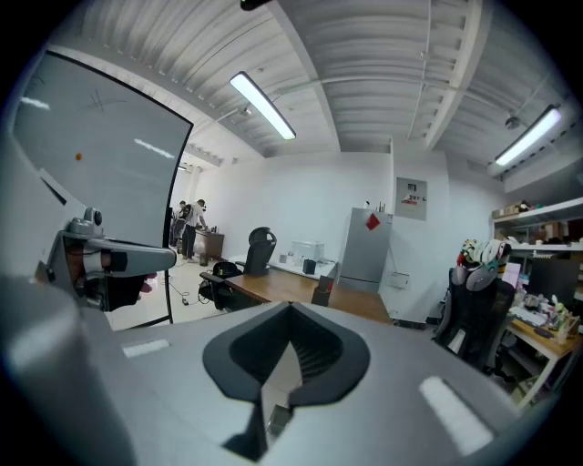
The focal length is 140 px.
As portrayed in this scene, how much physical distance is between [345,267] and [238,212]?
2.623m

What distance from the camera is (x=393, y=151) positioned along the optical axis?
170.5 centimetres

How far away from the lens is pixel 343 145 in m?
2.269

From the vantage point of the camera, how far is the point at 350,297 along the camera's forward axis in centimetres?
87.1

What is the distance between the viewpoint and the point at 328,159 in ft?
7.619

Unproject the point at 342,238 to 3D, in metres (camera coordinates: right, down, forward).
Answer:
(0.782, 0.058, 2.152)

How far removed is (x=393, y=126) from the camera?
150.6cm

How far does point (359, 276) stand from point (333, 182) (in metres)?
1.589

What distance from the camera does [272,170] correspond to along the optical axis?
278.0cm

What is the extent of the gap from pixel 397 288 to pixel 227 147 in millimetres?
4350

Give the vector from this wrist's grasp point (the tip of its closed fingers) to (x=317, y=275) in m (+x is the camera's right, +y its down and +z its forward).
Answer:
(0.226, 0.322, 1.119)

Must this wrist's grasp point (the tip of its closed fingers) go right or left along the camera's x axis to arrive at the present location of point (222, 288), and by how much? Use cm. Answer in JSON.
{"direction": "left", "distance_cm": 63.5}

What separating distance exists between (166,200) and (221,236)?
2.909m

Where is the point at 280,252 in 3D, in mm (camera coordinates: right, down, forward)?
(-255, 345, 2593)

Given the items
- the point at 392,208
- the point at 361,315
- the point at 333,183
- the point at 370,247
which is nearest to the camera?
the point at 361,315

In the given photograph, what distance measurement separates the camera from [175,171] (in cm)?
64.6

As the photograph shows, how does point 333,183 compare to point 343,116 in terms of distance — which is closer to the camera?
point 343,116

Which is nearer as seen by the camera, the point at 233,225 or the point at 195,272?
the point at 195,272

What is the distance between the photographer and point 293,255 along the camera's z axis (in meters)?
1.405

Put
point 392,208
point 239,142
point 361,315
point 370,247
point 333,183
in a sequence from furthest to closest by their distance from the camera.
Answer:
point 239,142, point 333,183, point 392,208, point 370,247, point 361,315

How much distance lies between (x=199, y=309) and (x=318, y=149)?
320.6 cm

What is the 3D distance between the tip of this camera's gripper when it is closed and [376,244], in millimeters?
1696

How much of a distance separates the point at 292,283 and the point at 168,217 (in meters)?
0.953

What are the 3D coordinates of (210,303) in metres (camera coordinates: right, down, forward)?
(-1.110, 0.930, 1.579)

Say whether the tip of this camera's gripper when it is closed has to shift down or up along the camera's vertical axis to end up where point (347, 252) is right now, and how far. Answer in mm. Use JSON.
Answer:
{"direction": "down", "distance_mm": 161}

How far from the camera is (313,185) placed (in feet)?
7.886

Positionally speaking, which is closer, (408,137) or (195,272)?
(408,137)
